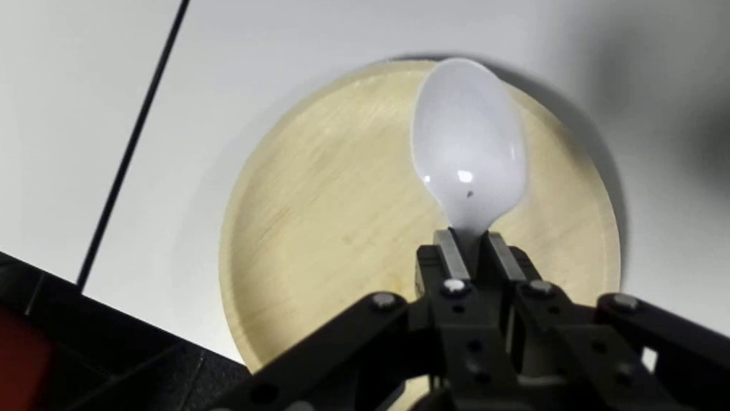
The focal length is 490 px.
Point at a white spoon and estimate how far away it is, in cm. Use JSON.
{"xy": [469, 133], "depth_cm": 16.8}
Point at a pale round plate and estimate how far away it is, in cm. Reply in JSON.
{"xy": [336, 198], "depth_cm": 34.5}
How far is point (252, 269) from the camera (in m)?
0.340
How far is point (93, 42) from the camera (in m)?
0.404
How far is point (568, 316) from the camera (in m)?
0.115
